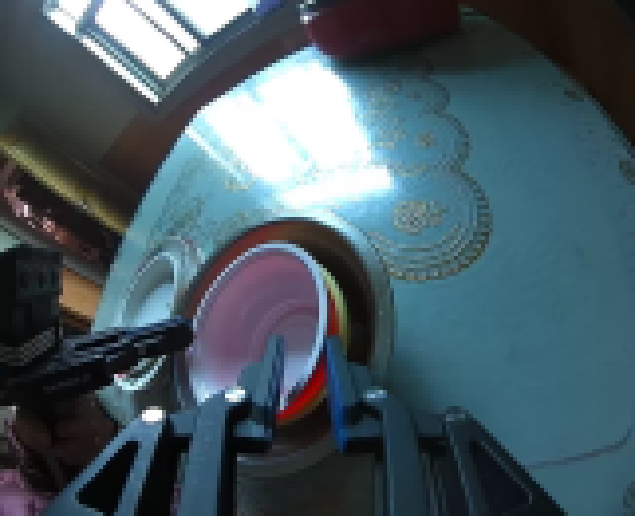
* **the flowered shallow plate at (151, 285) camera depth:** 317 mm
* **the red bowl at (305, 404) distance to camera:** 115 mm
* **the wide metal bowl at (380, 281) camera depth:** 135 mm
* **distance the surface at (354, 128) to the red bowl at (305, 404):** 302 mm
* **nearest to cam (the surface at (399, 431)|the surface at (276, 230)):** The surface at (399, 431)
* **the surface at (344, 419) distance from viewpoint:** 70 mm
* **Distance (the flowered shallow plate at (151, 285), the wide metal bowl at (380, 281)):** 316 mm
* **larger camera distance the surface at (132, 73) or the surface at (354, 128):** The surface at (132, 73)
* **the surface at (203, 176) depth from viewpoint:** 470 mm
